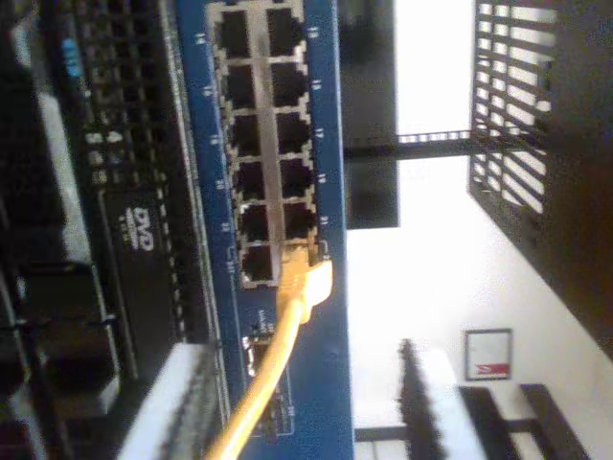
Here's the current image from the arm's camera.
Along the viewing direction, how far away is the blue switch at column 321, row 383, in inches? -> 8.2 in
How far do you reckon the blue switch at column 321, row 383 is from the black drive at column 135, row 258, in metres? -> 0.080 m
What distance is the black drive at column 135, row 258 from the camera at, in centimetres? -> 17.4 cm
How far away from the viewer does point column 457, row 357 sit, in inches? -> 174.2 in
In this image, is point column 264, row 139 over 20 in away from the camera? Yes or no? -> No
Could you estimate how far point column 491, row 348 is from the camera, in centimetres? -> 439.4 cm
